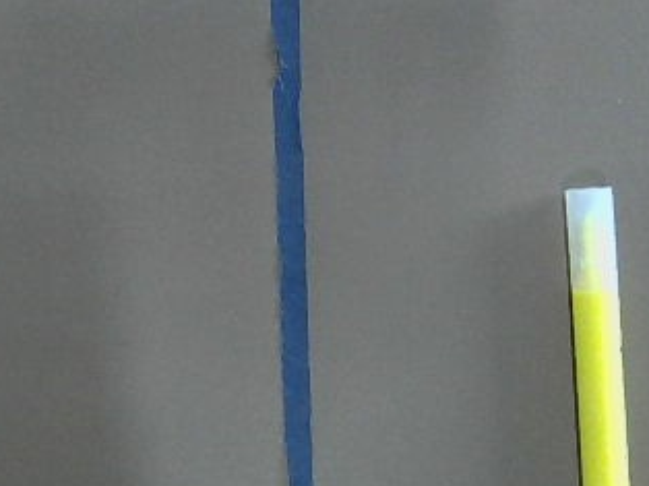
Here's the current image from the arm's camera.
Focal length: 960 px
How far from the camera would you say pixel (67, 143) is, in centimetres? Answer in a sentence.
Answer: The distance from the camera to pixel (67, 143) is 33.4 centimeters.
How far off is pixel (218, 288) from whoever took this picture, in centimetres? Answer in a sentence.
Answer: Measured from the camera, pixel (218, 288) is 34.3 centimeters away.
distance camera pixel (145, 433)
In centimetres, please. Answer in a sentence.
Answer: Relative to the camera, pixel (145, 433) sits at a depth of 34.4 centimeters.
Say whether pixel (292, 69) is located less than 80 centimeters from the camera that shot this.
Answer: yes
